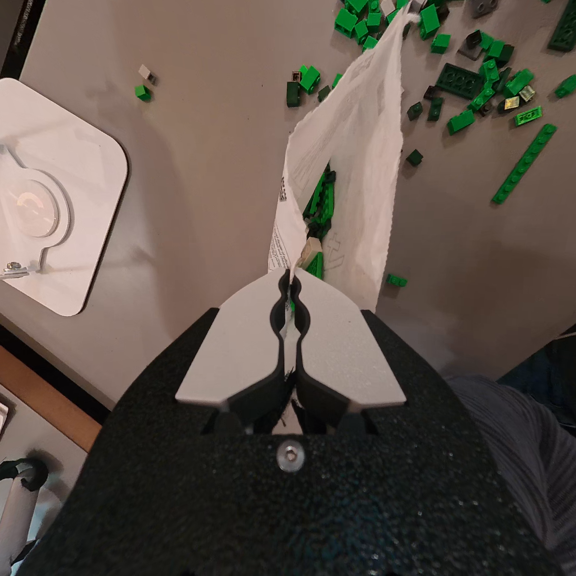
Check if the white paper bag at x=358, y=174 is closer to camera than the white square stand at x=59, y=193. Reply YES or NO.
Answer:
YES
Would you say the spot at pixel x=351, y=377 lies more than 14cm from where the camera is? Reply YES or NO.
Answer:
NO
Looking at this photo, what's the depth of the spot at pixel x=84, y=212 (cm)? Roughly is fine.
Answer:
27cm
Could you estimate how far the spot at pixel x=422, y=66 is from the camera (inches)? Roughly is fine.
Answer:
8in
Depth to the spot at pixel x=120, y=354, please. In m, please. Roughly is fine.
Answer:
0.31m
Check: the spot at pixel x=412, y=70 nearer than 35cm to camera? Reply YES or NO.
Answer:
YES
